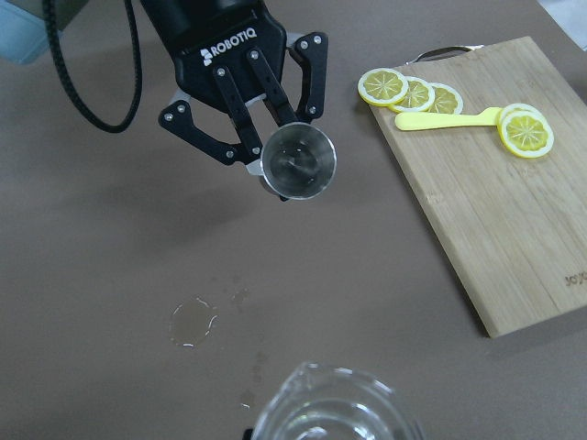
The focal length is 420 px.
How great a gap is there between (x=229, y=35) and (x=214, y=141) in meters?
0.072

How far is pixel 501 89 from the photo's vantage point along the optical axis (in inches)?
20.00

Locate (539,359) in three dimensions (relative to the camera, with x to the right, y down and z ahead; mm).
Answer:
(222, 128, 382)

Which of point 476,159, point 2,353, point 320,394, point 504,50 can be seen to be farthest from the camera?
point 504,50

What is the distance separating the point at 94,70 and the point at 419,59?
1.378ft

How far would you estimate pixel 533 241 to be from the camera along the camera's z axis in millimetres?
418

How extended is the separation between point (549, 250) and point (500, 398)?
0.493 feet

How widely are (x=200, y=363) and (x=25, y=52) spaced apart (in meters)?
0.275

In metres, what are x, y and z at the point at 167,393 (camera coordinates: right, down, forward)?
(-0.110, 0.152, 0.368)

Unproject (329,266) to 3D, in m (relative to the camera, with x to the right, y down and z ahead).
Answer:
(0.035, 0.048, 0.422)

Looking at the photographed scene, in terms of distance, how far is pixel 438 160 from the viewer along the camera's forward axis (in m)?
0.460

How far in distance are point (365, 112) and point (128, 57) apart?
1.038ft

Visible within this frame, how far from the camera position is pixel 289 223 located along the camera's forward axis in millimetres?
444

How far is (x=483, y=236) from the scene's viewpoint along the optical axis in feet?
1.378

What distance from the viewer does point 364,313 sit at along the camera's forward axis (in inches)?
15.78

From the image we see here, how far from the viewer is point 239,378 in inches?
14.72

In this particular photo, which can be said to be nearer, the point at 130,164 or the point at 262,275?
the point at 262,275

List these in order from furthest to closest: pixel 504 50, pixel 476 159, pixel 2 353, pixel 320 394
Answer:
pixel 504 50, pixel 476 159, pixel 2 353, pixel 320 394

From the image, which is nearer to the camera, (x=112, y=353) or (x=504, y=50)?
(x=112, y=353)

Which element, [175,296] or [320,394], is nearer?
[320,394]

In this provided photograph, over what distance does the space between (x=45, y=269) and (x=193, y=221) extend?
5.95 inches

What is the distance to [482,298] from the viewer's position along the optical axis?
391mm

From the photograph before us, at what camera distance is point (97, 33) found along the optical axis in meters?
0.575
